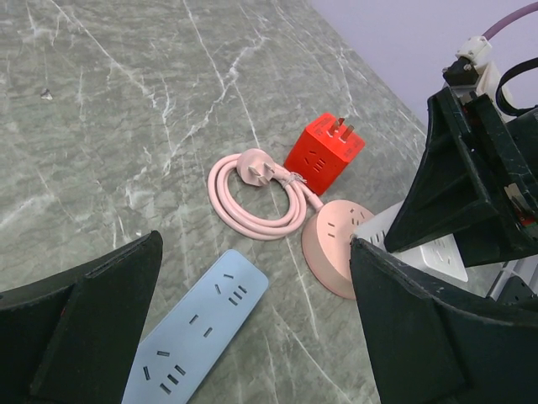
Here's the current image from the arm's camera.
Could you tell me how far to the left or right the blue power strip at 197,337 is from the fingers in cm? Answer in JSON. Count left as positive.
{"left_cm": 3.9}
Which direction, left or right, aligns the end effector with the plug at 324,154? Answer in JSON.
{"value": "right"}
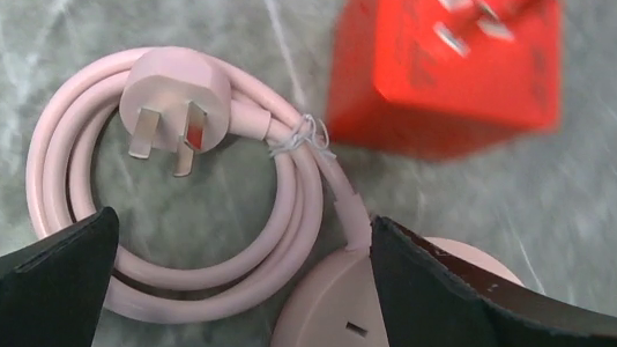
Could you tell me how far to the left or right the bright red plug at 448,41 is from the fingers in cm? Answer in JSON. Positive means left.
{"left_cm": -6.1}
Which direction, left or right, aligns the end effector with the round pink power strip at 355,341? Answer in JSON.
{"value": "right"}
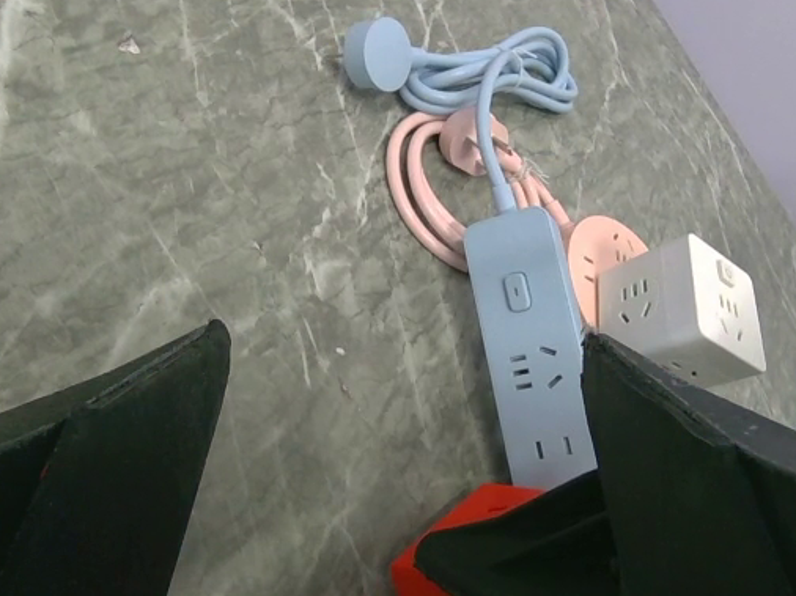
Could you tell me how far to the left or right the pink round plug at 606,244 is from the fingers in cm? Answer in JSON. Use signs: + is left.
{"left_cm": -11.1}
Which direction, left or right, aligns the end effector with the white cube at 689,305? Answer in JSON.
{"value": "right"}
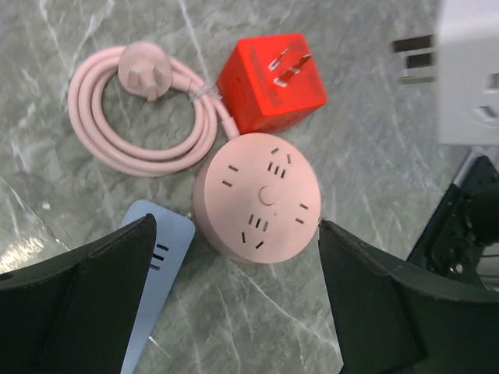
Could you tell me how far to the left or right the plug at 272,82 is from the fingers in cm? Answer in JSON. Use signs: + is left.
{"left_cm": -2.1}
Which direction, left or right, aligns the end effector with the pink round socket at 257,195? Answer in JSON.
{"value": "right"}
